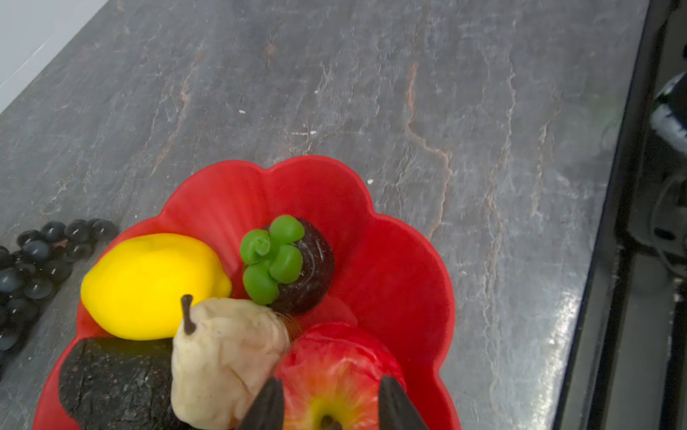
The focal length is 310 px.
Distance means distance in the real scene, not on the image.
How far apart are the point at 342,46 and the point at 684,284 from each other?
0.327m

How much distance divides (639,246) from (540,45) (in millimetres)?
182

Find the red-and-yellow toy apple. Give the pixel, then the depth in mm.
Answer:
(337, 354), 133 mm

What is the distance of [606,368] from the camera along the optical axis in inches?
7.19

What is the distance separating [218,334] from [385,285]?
103 millimetres

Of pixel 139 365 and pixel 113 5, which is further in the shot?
pixel 113 5

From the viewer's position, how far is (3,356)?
23.9 cm

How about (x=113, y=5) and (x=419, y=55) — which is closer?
(x=419, y=55)

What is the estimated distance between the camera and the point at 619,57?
0.860 ft

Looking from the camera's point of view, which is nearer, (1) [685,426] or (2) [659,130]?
(1) [685,426]

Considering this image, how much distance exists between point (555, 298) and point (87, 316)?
0.310 meters

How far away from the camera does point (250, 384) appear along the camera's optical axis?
15.9cm

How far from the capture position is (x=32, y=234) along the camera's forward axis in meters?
0.271

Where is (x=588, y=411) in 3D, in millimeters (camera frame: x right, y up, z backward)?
(135, -102, -177)

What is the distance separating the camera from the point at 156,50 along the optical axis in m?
0.407

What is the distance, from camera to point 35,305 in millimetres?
265

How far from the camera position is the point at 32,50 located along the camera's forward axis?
18.31 inches

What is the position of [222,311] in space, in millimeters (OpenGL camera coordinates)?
(-62, -46, -156)
